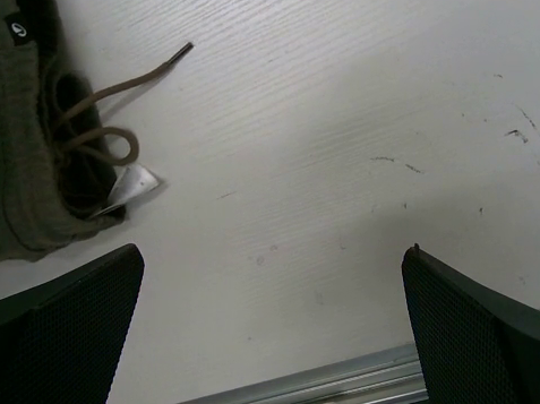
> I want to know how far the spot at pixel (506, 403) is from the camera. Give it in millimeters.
78 mm
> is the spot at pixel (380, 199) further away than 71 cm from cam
no
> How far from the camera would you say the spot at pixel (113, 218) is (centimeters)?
33.6 cm
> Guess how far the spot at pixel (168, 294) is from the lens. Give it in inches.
14.1 in
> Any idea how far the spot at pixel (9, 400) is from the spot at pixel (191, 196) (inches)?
10.0 in
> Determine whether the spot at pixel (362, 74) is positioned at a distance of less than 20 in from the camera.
yes
